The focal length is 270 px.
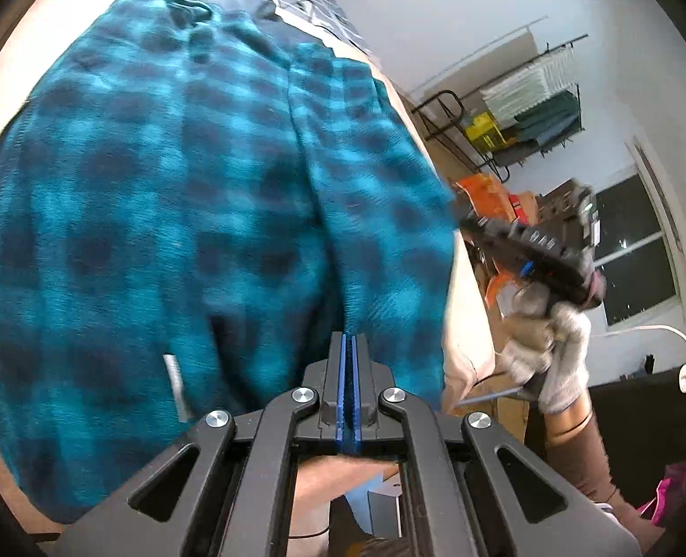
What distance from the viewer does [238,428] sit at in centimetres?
6.7

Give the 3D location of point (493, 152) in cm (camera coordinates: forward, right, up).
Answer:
(231.7, 155.8, 130.0)

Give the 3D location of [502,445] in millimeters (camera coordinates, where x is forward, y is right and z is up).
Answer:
(54, 42, -45)

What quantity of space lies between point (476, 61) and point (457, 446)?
266.4 centimetres

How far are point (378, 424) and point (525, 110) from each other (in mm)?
2737

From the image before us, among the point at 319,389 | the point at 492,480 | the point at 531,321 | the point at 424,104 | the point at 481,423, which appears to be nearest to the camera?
the point at 492,480

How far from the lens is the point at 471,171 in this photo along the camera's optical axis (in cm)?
260.8

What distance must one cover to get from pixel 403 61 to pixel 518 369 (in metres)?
2.32

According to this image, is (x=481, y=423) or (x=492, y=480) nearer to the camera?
(x=492, y=480)

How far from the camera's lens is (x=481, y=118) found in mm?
1886

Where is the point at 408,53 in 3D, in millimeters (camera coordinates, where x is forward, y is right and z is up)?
(1545, 501, 1734)

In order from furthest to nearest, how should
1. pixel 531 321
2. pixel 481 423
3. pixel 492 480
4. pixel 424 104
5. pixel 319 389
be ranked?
1. pixel 424 104
2. pixel 531 321
3. pixel 319 389
4. pixel 481 423
5. pixel 492 480

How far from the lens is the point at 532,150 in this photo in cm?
204.4

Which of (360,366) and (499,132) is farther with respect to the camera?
(499,132)

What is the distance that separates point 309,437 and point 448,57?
2.53 m

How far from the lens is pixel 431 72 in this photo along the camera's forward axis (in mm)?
1736

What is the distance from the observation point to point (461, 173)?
226.4 cm

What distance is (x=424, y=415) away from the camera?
70 millimetres

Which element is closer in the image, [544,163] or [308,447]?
[308,447]

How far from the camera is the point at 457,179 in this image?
2090 millimetres

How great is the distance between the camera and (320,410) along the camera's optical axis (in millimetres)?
77

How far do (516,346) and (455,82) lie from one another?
8.455ft

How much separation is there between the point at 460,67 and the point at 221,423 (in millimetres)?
2646
